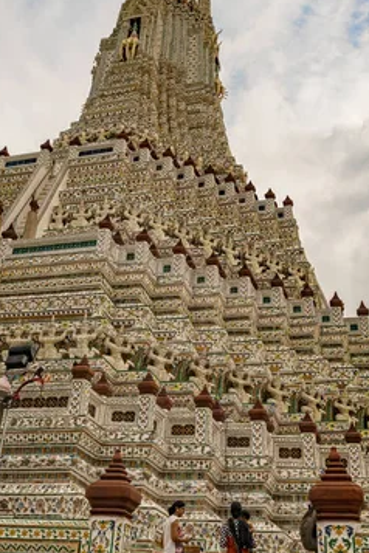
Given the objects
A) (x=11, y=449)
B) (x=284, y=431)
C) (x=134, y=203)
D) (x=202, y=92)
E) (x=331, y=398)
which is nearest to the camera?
(x=11, y=449)

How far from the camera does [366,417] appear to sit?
18.0 meters

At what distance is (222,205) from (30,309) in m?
12.1

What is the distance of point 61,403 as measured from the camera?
12140 millimetres

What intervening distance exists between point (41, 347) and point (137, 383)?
2.41 metres

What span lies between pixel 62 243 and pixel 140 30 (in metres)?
22.3

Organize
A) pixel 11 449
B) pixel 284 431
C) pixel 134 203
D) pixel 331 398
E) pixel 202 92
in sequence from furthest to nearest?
pixel 202 92 > pixel 134 203 > pixel 331 398 > pixel 284 431 > pixel 11 449

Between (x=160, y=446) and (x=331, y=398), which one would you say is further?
(x=331, y=398)

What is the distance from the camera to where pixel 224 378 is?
15276 mm

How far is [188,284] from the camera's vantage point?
58.7 feet

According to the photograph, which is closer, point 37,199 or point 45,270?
point 45,270

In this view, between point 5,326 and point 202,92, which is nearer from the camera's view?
point 5,326

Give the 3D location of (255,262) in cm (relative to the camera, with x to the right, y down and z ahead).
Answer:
(239, -48, 2380)

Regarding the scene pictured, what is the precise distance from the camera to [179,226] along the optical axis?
2253cm

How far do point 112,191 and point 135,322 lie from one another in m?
8.45

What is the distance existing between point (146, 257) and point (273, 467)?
675 cm

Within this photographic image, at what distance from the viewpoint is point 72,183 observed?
80.3ft

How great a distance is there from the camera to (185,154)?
96.1 feet

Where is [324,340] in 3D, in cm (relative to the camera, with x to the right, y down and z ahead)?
(457, 207, 2299)

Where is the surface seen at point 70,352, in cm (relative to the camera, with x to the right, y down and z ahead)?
(-232, 154, 1430)

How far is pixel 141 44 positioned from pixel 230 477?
28.4m

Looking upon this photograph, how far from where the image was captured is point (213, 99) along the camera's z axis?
112 feet

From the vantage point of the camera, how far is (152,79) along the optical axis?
3249 centimetres
